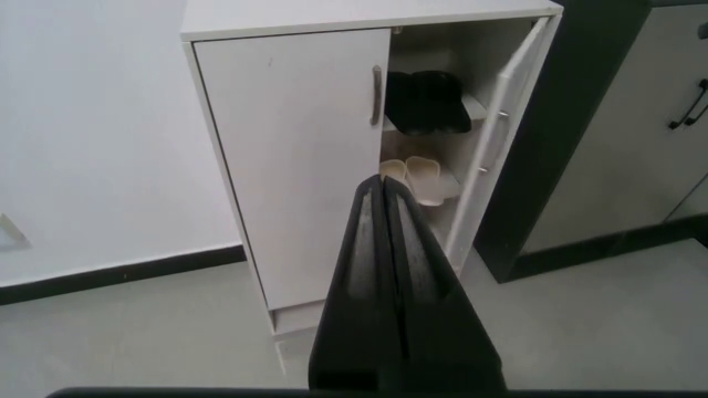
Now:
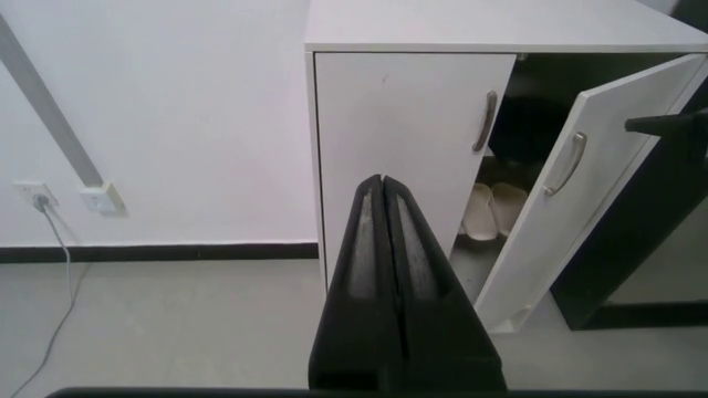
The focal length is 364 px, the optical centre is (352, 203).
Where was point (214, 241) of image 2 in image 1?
[138, 259]
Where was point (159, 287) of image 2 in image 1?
[83, 319]
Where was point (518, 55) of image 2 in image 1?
[393, 29]
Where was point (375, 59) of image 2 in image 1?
[256, 44]
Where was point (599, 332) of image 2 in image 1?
[522, 281]
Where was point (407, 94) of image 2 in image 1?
[296, 77]
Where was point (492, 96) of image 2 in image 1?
[377, 70]
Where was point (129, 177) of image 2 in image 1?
[25, 204]
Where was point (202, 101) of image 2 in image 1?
[96, 111]
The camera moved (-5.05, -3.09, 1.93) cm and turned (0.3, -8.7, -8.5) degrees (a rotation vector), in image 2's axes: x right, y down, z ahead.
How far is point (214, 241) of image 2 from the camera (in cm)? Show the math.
Match in image 1: (138, 259)
Lens distortion: small
With the camera's turn undone = (138, 259) rotated by (-0.3, 8.7, 8.5) degrees = (201, 231)
Shift in x = 201 − 214 = -13 px
Pixels from centre = 201 − 352 = -151 px
Depth = (focal length × move right − pixels from centre × move ahead) ÷ shift = (364 × (-5.05) − (-151) × 1.93) ÷ (-13) = (-1838.2 − (-291.43)) ÷ (-13) = -1546.77 ÷ (-13) = 119.0 cm
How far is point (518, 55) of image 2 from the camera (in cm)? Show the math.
Match in image 1: (393, 29)
Lens distortion: small
With the camera's turn undone = (393, 29) rotated by (-0.3, 8.7, 8.5) degrees = (476, 38)
Shift in x = 476 − 518 = -42 px
Pixels from centre = 476 − 352 = 124 px
Depth = (focal length × move right − pixels from centre × move ahead) ÷ shift = (364 × (-5.05) − 124 × 1.93) ÷ (-42) = (-1838.2 − 239.32) ÷ (-42) = -2077.52 ÷ (-42) = 49.5 cm
